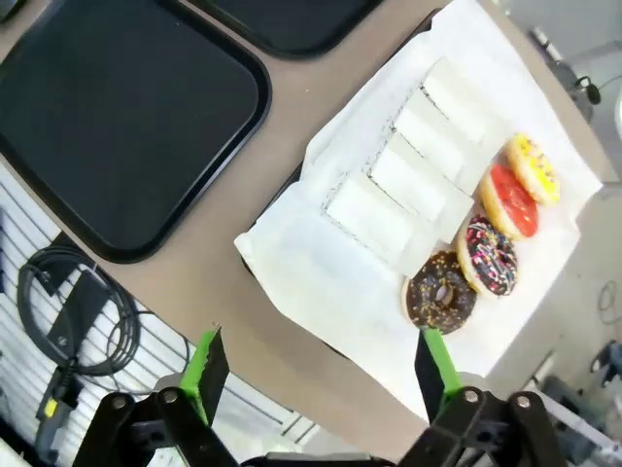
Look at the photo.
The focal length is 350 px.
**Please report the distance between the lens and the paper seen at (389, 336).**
~372 mm.

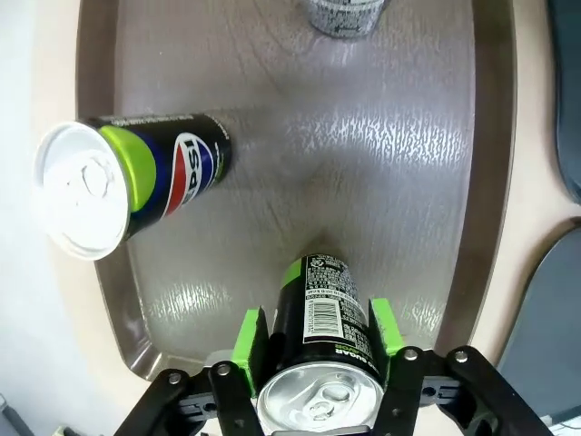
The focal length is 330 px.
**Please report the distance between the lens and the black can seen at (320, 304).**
~143 mm.

